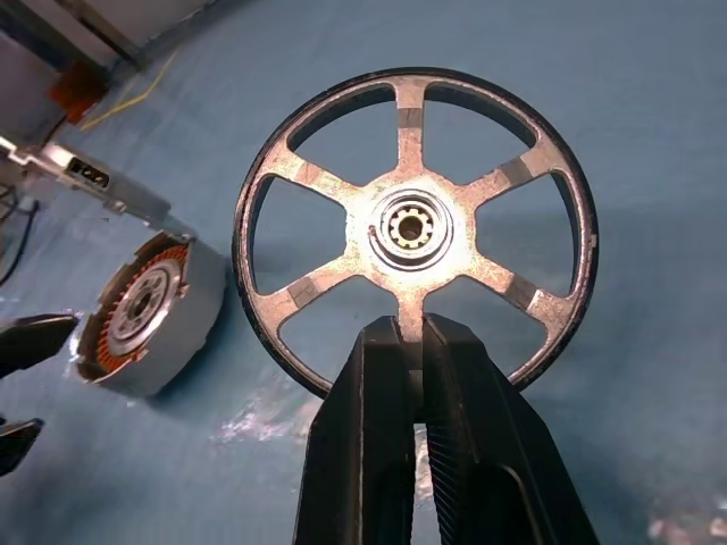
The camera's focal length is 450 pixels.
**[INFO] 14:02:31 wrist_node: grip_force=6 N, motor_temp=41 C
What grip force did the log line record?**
6 N

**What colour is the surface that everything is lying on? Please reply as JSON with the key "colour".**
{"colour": "blue"}

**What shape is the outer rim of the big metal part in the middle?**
The outer rim is circular, like a wheel.

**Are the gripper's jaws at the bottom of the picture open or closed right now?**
Nearly closed, gripping a spoke

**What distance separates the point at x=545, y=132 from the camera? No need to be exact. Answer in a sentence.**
In camera coordinates, the point at x=545, y=132 has a depth of 4 inches.

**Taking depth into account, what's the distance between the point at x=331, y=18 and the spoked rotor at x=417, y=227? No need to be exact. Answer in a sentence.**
distance from the point at x=331, y=18 to the spoked rotor at x=417, y=227 is roughly 14 inches

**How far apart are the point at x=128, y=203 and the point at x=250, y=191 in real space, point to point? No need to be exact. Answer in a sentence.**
The straight-line distance between the point at x=128, y=203 and the point at x=250, y=191 is 5 inches.

